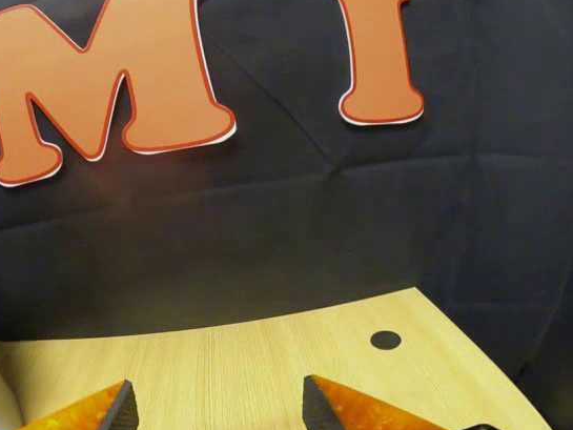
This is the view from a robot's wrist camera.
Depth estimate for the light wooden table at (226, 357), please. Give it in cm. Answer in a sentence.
Looking through the camera, the light wooden table at (226, 357) is about 56.7 cm away.
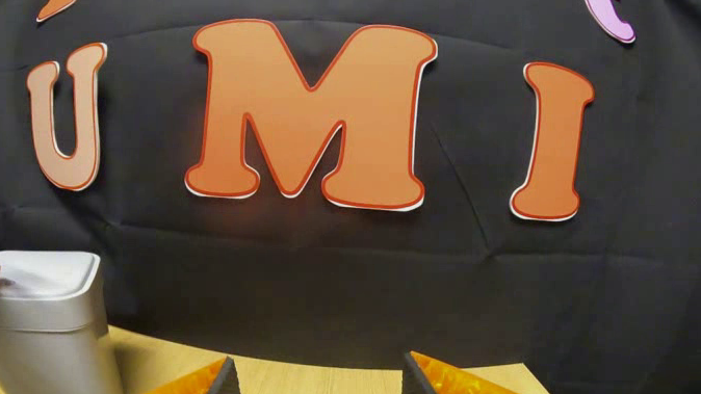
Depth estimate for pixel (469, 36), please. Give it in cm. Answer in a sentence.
Looking through the camera, pixel (469, 36) is about 42.5 cm away.
